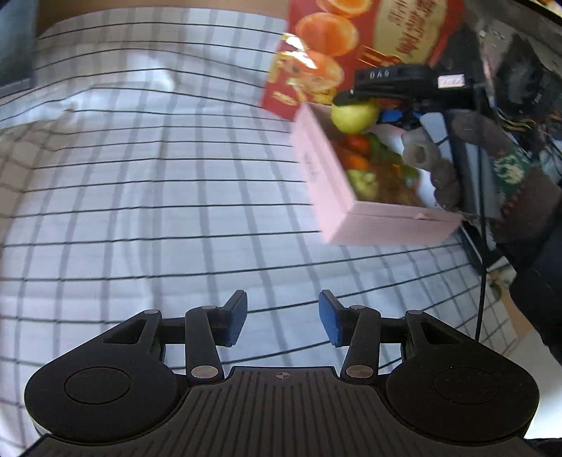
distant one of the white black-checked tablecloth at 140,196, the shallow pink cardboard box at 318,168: The shallow pink cardboard box
